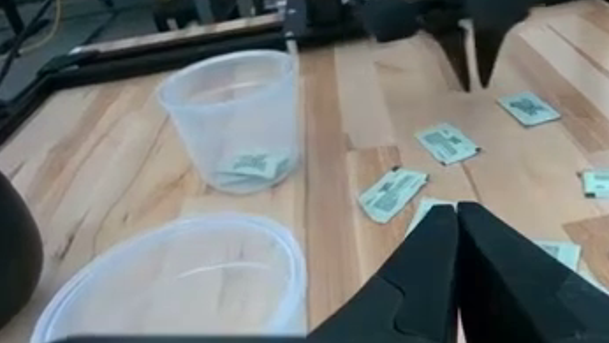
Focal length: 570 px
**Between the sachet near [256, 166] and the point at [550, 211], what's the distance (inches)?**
around 8.7 in

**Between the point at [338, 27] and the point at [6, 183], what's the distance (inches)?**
around 17.8 in

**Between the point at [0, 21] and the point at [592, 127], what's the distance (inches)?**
around 191.2 in

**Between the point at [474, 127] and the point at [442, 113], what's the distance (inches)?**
around 1.7 in

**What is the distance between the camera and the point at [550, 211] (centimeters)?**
around 36.0 cm

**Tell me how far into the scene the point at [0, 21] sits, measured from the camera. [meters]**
around 4.515 m

